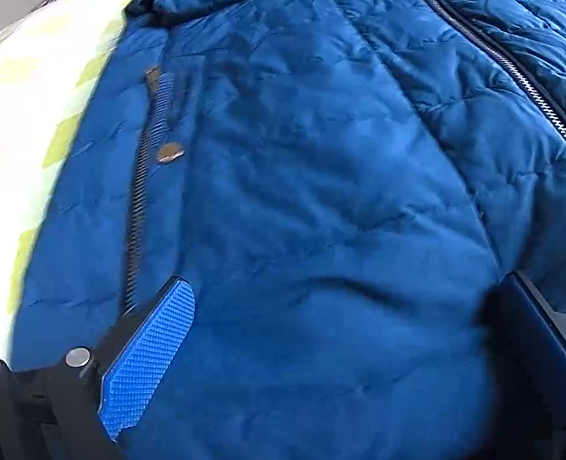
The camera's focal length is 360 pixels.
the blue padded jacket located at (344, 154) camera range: 14 cm.
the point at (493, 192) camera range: 11 cm.
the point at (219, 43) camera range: 23 cm.
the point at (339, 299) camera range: 11 cm.
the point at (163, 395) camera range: 10 cm.
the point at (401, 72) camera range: 16 cm.
